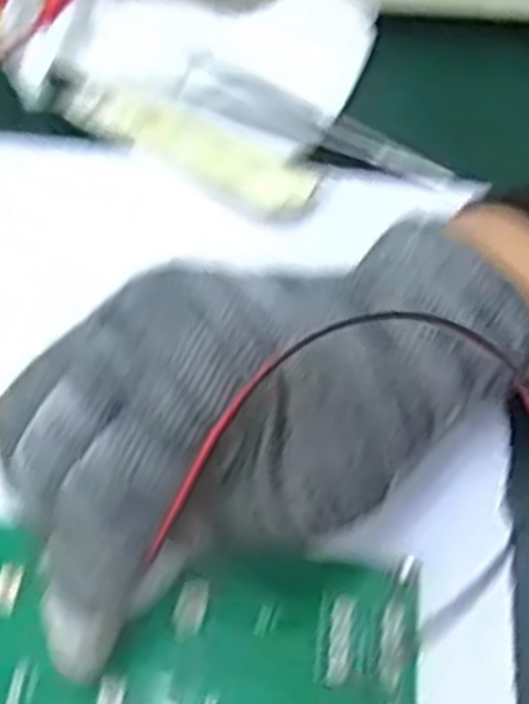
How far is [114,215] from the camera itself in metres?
0.364

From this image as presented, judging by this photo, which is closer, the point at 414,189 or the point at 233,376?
the point at 233,376

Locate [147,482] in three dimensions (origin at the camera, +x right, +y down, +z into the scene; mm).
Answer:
(-25, 28, 240)

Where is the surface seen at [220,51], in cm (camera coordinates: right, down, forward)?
(-1.6, -11.1, 40.7)

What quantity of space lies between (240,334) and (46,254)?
0.434 feet

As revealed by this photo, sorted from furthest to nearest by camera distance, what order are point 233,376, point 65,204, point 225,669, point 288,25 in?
point 288,25, point 65,204, point 225,669, point 233,376

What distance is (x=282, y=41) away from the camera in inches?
16.08

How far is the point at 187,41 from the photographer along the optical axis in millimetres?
405

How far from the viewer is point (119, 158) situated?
37.2 centimetres

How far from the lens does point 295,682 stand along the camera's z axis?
0.939 ft

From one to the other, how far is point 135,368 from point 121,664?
8.5 cm

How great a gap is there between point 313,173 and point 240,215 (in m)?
0.030

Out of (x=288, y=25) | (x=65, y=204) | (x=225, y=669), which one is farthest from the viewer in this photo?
(x=288, y=25)

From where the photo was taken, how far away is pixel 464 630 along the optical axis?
0.296 meters

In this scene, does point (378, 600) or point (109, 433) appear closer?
point (109, 433)

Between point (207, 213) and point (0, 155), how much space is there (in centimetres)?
7.2

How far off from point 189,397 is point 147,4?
21.5cm

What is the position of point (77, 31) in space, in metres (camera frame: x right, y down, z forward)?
(-0.068, -0.116, 0.401)

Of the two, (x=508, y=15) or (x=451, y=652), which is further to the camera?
(x=508, y=15)

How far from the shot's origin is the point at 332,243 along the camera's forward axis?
1.173 feet

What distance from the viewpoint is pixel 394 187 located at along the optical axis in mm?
375

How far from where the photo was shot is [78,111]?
0.383 metres
